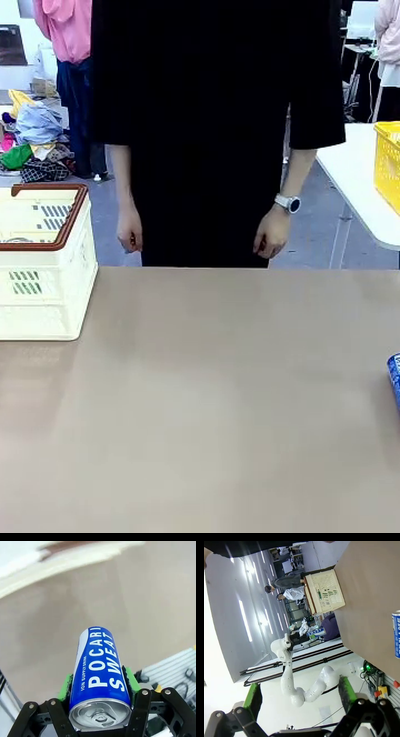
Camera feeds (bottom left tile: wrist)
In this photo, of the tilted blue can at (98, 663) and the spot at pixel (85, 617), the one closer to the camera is the tilted blue can at (98, 663).
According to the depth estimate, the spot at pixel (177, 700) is 9.1 cm from the camera.
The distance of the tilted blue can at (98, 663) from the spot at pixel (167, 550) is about 43.1 cm.
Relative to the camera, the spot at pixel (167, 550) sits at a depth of 36.2 cm.
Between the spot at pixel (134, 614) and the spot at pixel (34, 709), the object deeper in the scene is the spot at pixel (134, 614).
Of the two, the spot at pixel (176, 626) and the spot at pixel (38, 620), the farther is the spot at pixel (176, 626).
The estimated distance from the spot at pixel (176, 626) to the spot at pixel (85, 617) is 30.8 cm.
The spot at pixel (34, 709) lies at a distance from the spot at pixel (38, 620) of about 29.6 cm.
